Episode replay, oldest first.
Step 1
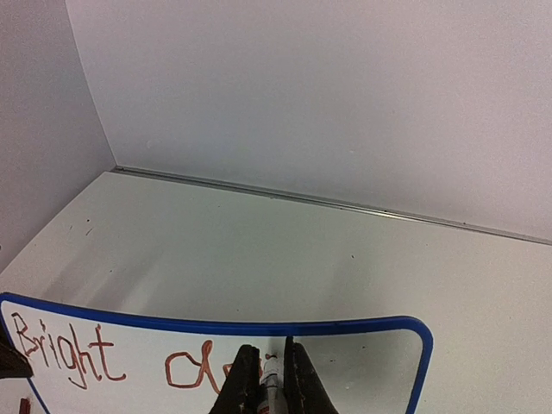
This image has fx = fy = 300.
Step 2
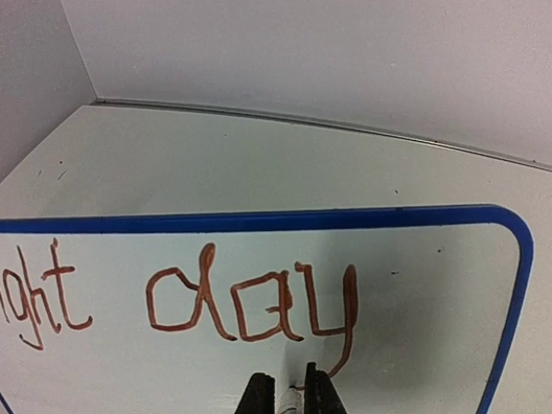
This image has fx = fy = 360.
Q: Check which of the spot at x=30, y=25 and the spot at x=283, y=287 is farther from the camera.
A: the spot at x=30, y=25
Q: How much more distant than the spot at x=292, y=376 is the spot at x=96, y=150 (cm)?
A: about 40.0 centimetres
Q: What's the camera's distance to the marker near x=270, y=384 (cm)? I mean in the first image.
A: about 8.1 centimetres
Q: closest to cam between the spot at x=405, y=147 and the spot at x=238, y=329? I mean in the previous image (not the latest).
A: the spot at x=238, y=329
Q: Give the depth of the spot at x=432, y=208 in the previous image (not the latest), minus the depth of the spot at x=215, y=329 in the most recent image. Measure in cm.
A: 33.7 centimetres
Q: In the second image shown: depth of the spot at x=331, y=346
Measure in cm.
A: about 13.0 centimetres
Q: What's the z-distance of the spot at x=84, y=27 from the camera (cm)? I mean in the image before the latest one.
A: about 48.0 centimetres
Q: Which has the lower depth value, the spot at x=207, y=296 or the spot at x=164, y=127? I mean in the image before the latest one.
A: the spot at x=207, y=296
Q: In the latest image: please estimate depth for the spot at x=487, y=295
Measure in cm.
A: about 11.7 centimetres
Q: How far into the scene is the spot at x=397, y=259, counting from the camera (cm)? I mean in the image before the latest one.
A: about 40.4 centimetres
